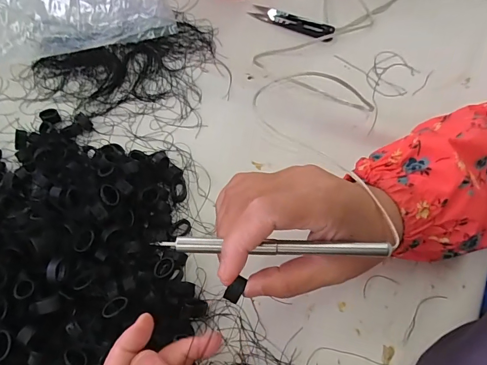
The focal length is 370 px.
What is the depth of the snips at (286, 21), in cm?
41.9
